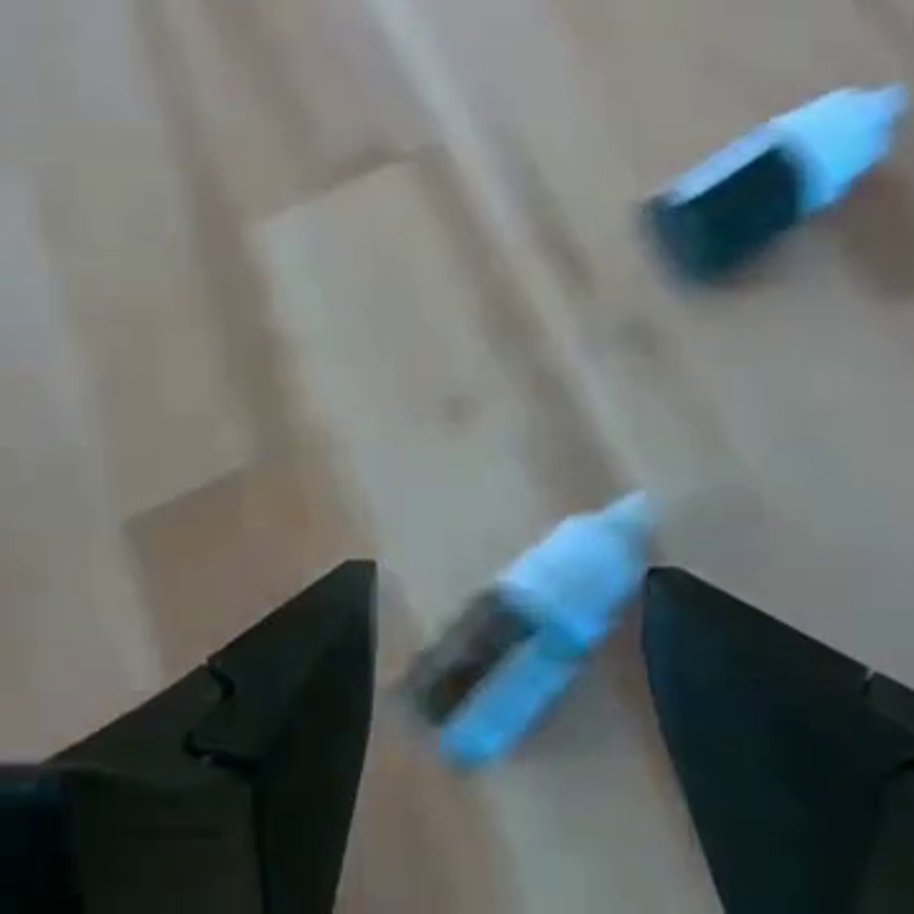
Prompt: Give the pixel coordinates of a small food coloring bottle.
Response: (526, 630)

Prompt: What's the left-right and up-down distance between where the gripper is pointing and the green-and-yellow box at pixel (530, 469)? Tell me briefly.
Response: I can't find the green-and-yellow box in this picture.

